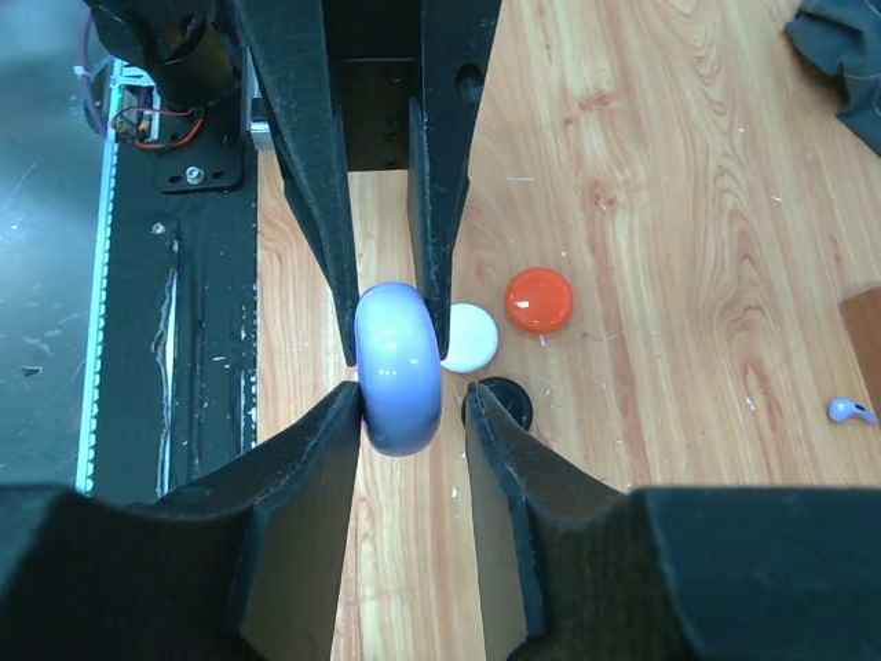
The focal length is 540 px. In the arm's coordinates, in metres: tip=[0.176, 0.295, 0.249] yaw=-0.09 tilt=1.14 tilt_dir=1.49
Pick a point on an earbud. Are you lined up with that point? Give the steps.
Earbud: pixel (843, 406)
Going straight down, the gripper lands at: (413, 397)
Error right in the image ≈ 0.284 m
Error up in the image ≈ 0.025 m
Image right, in the arm's axes = (cos(yaw), sin(yaw)) = (cos(-0.09), sin(-0.09)) = (0.996, -0.090)
Image up, in the arm's axes = (-sin(yaw), cos(yaw)) = (0.090, 0.996)
Move = error right × image right + error up × image up = 0.284 × (0.996, -0.090) + 0.025 × (0.090, 0.996) = (0.285, -0.001) m
Goal = tip + move = (0.176, 0.295) + (0.285, -0.001) = (0.461, 0.294) m
Distance to move = √(0.285² + (-0.001)²) = 0.285 m
Lined up (within 0.02 m)? 0.285 ≥ 0.02, so no
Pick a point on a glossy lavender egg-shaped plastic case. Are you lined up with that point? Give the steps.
Glossy lavender egg-shaped plastic case: pixel (395, 343)
Going straight down, the gripper lands at: (413, 397)
Error right in the image ≈ -0.004 m
Error up in the image ≈ 0.013 m
Image right, in the arm's axes = (cos(yaw), sin(yaw)) = (cos(-0.09), sin(-0.09)) = (0.996, -0.090)
Image up, in the arm's axes = (-sin(yaw), cos(yaw)) = (0.090, 0.996)
Move = error right × image right + error up × image up = -0.004 × (0.996, -0.090) + 0.013 × (0.090, 0.996) = (-0.003, 0.013) m
Goal = tip + move = (0.176, 0.295) + (-0.003, 0.013) = (0.173, 0.308) m
Distance to move = √((-0.003)² + 0.013²) = 0.013 m
Lined up (within 0.02 m)? 0.013 < 0.02, so yes
